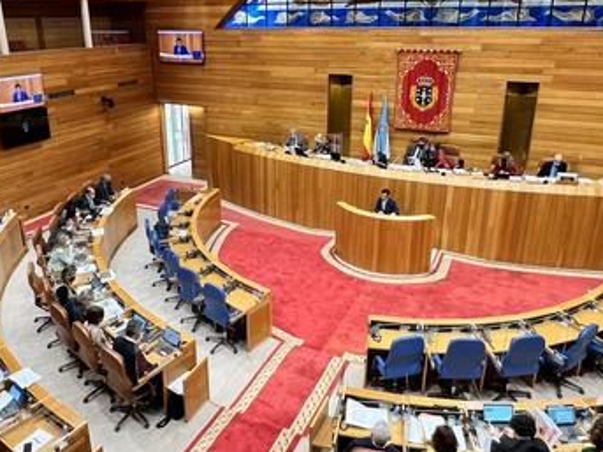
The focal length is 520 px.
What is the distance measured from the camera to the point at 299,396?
630 centimetres

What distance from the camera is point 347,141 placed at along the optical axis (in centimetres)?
1313

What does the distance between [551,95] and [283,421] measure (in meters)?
8.67

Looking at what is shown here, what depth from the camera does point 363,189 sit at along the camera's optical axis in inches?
407

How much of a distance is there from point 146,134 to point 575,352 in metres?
12.2

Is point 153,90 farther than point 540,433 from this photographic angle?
Yes

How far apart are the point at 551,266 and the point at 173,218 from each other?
6.95 m

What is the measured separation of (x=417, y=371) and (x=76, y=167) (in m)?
10.2

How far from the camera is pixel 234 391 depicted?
249 inches

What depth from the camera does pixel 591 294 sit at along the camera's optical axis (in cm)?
736

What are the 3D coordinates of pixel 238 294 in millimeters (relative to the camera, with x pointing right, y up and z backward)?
(-923, -930, -7295)

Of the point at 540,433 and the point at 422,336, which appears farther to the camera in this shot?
the point at 422,336

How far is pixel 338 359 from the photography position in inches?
276

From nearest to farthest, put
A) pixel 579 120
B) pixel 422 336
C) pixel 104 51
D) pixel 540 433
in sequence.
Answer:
1. pixel 540 433
2. pixel 422 336
3. pixel 579 120
4. pixel 104 51

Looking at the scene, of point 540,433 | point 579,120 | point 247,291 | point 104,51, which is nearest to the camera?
point 540,433

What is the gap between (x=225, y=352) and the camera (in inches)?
278

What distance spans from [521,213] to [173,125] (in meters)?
10.9

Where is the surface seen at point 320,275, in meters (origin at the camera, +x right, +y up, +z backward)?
(0.28, -0.84, -9.36)

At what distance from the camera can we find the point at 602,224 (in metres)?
9.42

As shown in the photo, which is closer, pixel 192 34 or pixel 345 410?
pixel 345 410

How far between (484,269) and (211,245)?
16.9 feet

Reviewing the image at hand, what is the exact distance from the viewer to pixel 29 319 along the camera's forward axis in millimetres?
7686

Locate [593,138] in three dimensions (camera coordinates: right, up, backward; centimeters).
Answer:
(575, 180, -1086)
